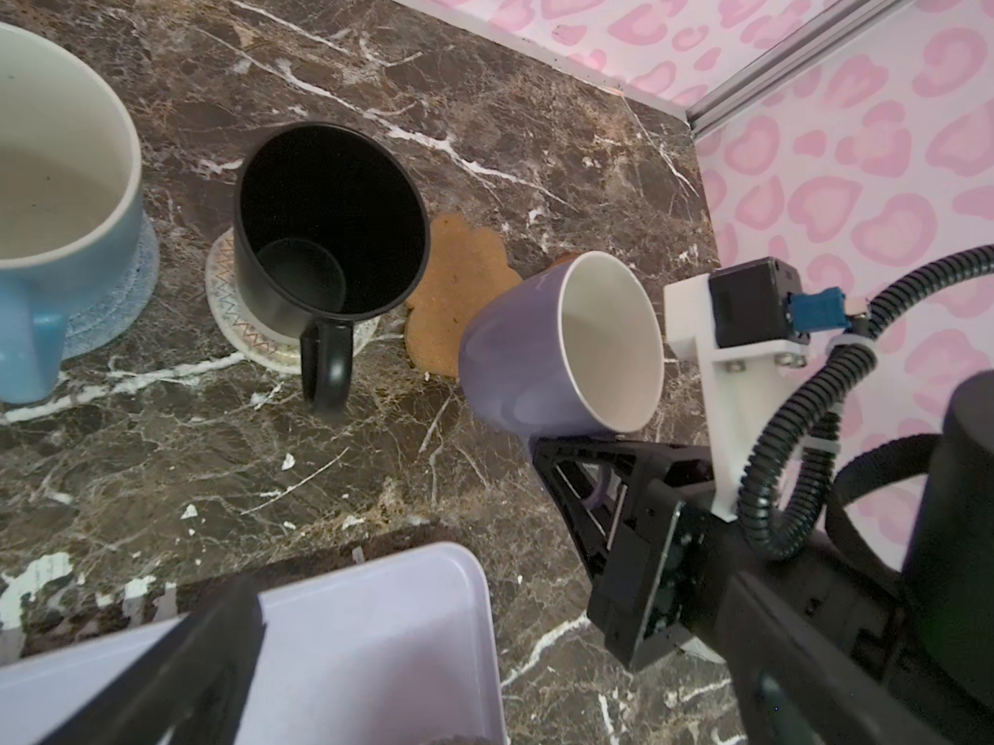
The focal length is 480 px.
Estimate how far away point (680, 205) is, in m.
0.58
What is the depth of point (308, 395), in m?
0.24
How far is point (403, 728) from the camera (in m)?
0.28
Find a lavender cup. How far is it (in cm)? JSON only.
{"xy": [559, 363], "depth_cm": 22.0}
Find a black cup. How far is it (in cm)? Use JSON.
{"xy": [329, 231], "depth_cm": 29.7}
